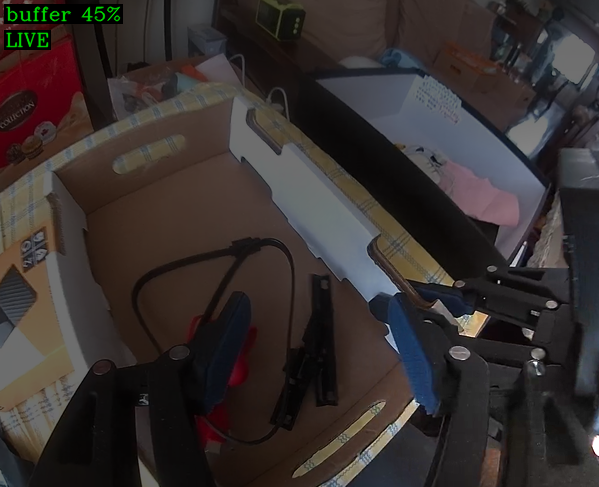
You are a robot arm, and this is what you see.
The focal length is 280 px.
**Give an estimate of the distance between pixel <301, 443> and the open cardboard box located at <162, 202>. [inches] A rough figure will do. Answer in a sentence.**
I'd say 8 inches.

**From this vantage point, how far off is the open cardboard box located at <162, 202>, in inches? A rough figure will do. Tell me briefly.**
Approximately 9 inches.

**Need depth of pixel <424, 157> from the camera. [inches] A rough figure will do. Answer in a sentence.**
It's roughly 15 inches from the lens.

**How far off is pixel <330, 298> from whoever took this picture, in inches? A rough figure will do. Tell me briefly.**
About 8 inches.

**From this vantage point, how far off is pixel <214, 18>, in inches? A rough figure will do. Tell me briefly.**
Close to 30 inches.

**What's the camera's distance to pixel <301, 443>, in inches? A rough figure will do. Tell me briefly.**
6 inches, roughly.

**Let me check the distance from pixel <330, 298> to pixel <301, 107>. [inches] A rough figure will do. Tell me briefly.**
Around 11 inches.

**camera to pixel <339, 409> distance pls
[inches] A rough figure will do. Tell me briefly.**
6 inches or so.

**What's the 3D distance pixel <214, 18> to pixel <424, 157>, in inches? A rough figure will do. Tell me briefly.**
Best guess: 37 inches.

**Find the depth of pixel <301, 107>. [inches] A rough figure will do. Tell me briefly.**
Depth: 14 inches.

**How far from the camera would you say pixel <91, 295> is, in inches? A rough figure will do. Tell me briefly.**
6 inches from the camera.

